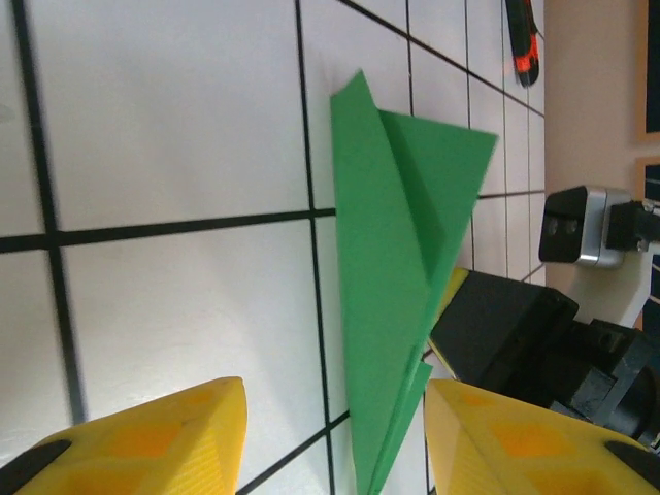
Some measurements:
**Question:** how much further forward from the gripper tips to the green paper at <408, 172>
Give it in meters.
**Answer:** 0.097 m in the pointing direction.

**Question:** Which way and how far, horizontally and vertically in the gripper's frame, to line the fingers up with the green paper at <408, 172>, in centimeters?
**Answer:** Go 3.1 cm to the right and 2.6 cm up.

